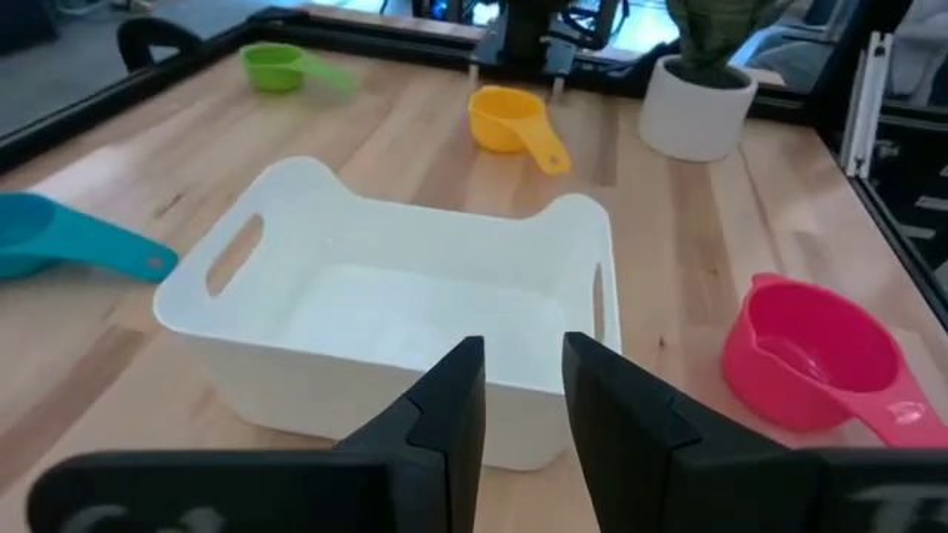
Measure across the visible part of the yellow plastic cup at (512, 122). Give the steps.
Actual size ≈ 10.9 cm
Opposite edges: (468, 105), (560, 141)
Apparent size = √((560 - 468)² + (141 - 105)²) = 99 px
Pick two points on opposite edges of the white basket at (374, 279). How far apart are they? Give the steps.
Actual size ≈ 20.7 cm
Opposite edges: (166, 280), (620, 342)
Apparent size = √((620 - 166)² + (342 - 280)²) = 458 px
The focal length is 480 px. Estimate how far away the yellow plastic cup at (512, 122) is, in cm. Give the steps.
Distance from the camera = focal length × actual size / apparent size = 480 × 10.9 / 99 = 52.8 cm
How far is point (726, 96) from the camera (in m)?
0.505
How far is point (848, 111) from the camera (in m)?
0.587
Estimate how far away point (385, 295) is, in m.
0.338
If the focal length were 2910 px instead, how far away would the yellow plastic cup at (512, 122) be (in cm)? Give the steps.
Distance from the camera = focal length × actual size / apparent size = 2910 × 10.9 / 99 = 320.4 cm
